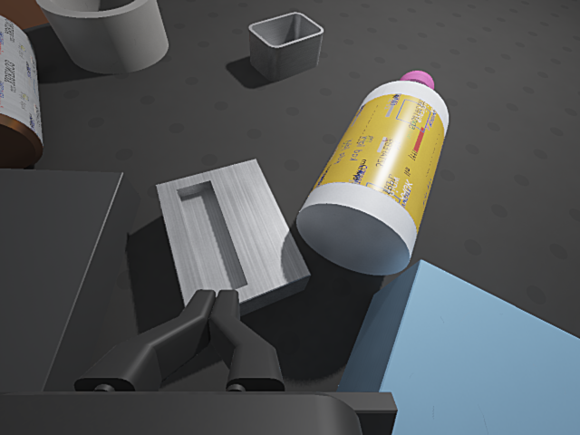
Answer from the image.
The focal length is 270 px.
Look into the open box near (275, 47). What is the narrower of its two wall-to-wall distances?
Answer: 41 mm
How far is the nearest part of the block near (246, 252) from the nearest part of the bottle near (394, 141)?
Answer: 6 mm
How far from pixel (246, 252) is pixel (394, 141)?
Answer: 103 mm
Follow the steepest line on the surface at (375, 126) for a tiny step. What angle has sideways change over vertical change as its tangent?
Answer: 64°
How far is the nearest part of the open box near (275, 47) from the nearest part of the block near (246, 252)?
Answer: 132 mm
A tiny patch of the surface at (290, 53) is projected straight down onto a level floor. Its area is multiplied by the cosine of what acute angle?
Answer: 90°
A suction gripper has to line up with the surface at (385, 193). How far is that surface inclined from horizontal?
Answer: 9°
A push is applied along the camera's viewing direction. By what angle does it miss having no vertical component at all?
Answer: 59°
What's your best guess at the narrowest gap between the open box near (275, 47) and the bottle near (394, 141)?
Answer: 95 mm
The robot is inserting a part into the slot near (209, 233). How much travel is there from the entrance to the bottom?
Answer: 9 mm
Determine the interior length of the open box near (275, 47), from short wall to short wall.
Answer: 61 mm
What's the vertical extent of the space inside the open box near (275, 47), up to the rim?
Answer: 31 mm
